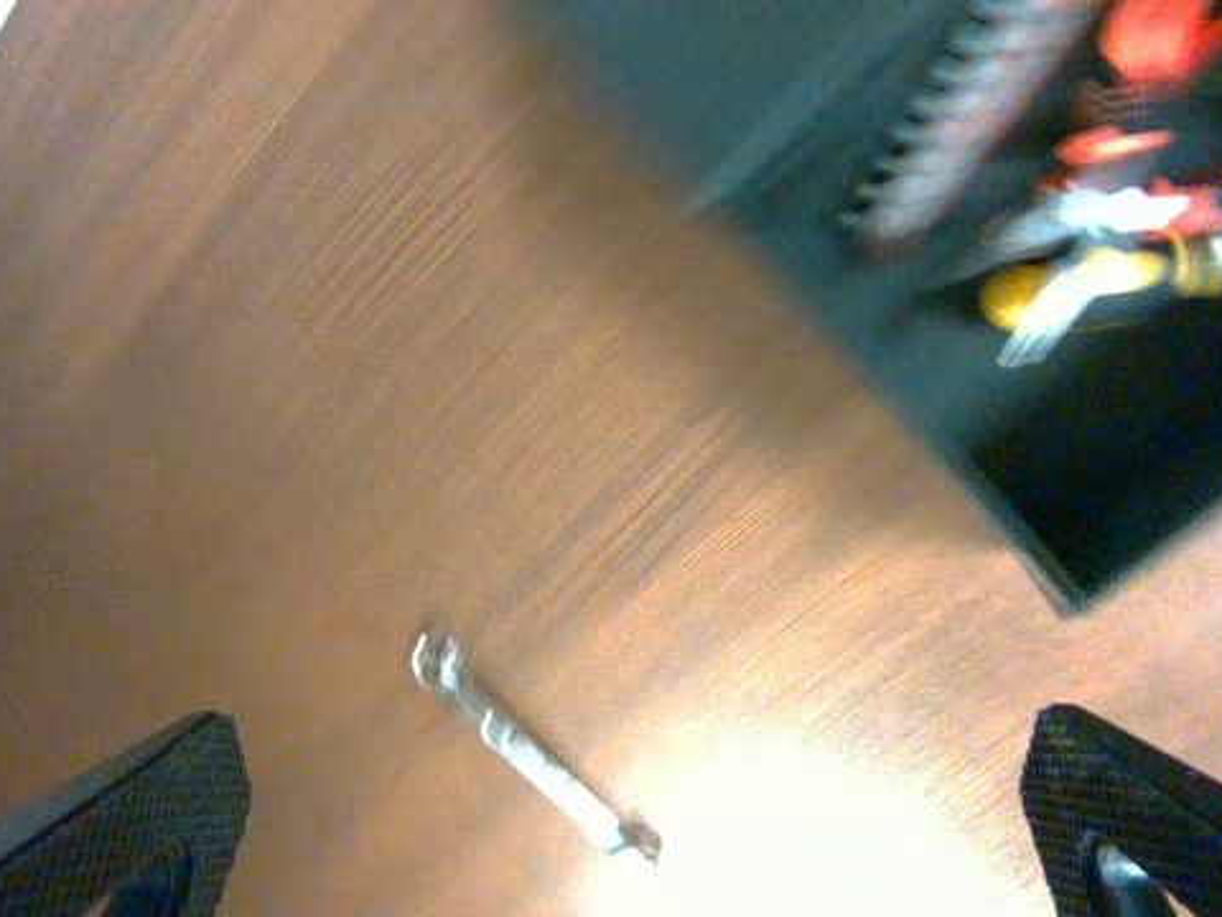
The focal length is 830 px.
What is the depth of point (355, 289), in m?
0.395
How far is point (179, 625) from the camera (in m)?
0.457
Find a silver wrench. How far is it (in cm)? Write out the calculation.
Pixel: (619, 836)
Edges: (418, 643), (633, 850)
Apparent span = sqrt((633 - 418)^2 + (850 - 643)^2) = 298 px
Actual span ≈ 15.0 cm
Depth = focal length * actual span / apparent span = 830 * 15.0 / 298 = 41.8 cm
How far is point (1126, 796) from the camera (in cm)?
7.6
